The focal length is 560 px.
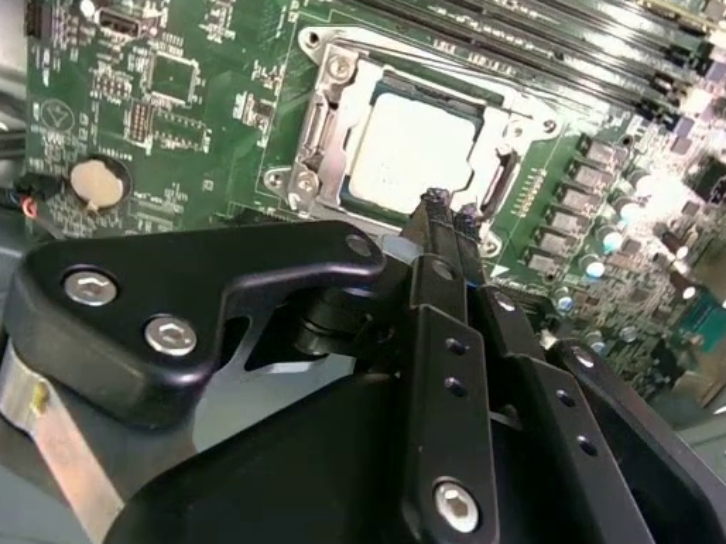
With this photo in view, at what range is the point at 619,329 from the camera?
258 millimetres

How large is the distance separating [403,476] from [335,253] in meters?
0.051

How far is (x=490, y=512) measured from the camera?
0.209ft

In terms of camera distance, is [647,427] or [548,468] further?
[647,427]

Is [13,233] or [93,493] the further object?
[13,233]

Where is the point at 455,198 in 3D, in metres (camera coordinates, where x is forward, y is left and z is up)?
(0.220, -0.037, 0.029)

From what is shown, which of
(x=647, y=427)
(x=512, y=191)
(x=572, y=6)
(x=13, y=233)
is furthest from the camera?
(x=13, y=233)

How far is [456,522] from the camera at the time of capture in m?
0.061

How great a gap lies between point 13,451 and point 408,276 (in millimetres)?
74

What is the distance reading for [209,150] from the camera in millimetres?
223

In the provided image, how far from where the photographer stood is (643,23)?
18.8 centimetres

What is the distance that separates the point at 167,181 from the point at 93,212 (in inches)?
1.30

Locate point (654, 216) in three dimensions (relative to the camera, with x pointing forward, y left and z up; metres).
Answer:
(0.228, -0.122, 0.023)

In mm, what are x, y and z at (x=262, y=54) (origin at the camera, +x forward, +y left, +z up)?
(203, 36, 78)

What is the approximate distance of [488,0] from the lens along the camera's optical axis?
188 mm

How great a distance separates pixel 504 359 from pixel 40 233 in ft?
0.712

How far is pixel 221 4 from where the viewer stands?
0.195 meters

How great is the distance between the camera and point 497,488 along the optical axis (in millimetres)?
77

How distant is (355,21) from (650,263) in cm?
16.0

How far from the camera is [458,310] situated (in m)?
0.107

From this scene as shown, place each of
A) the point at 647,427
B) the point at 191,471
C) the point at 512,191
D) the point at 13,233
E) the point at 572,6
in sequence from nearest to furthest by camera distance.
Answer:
the point at 191,471 < the point at 647,427 < the point at 572,6 < the point at 512,191 < the point at 13,233

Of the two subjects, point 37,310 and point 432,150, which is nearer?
point 37,310
